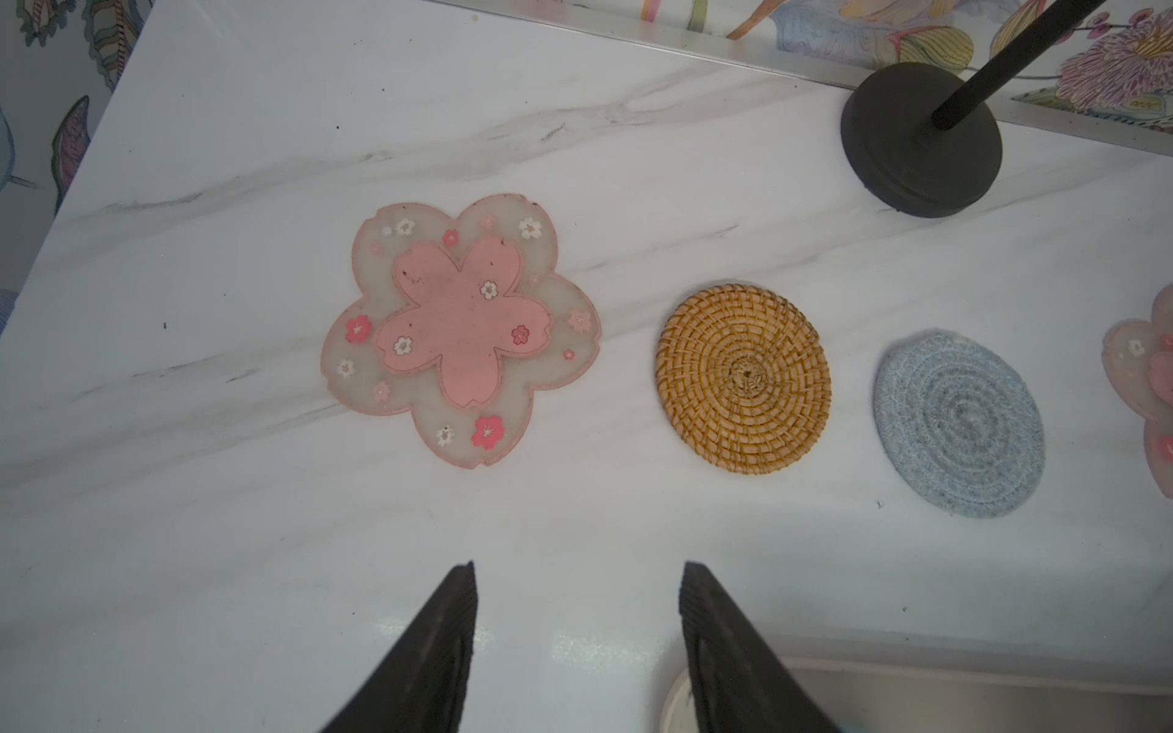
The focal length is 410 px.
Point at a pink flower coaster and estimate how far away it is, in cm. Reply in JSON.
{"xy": [466, 329], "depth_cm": 23.8}
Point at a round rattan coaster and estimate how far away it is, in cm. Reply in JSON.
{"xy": [743, 377], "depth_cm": 24.5}
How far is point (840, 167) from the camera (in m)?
0.294
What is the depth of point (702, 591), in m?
0.082
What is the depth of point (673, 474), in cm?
23.3
